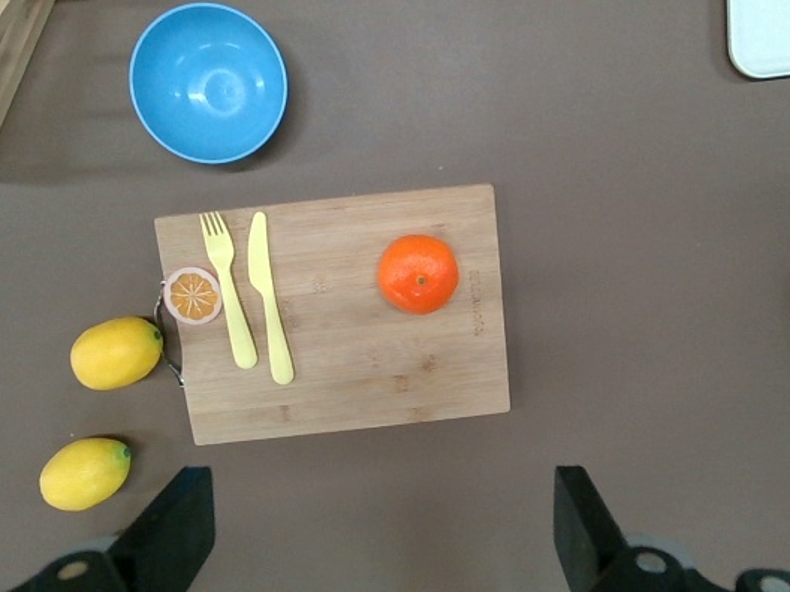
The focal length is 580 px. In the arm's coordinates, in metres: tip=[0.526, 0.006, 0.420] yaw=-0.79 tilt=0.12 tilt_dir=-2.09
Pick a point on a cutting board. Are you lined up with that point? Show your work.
Cutting board: at (376, 365)
Spot straight below the gripper: (397, 247)
Gap right in the picture: about -0.025 m
Gap up in the picture: about -0.127 m
Picture right, in the arm's axes = (cos(yaw), sin(yaw)) = (cos(-0.79), sin(-0.79)) = (0.704, -0.710)
Picture up, in the arm's axes = (-sin(yaw), cos(yaw)) = (0.710, 0.704)
Move = gap right * picture right + gap up * picture up = -0.025 * (0.704, -0.710) + (-0.127) * (0.710, 0.704) = (-0.108, -0.072) m
Target = tip + move = (0.526, 0.006) + (-0.108, -0.072) = (0.418, -0.066) m
Length of the move = sqrt((-0.108)^2 + (-0.072)^2) = 0.130 m
Lined up (within 0.02 m)? 0.130 >= 0.02, so no
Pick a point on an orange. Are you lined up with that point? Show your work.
Orange: at (419, 275)
Spot straight below the gripper: (397, 247)
Gap right in the picture: about 0.019 m
Gap up in the picture: about -0.023 m
Picture right, in the arm's axes = (cos(yaw), sin(yaw)) = (cos(-0.79), sin(-0.79)) = (0.704, -0.710)
Picture up, in the arm's axes = (-sin(yaw), cos(yaw)) = (0.710, 0.704)
Move = gap right * picture right + gap up * picture up = 0.019 * (0.704, -0.710) + (-0.023) * (0.710, 0.704) = (-0.003, -0.030) m
Target = tip + move = (0.526, 0.006) + (-0.003, -0.030) = (0.523, -0.024) m
Length of the move = sqrt((-0.003)^2 + (-0.030)^2) = 0.030 m
Lined up (within 0.02 m)? 0.030 >= 0.02, so no
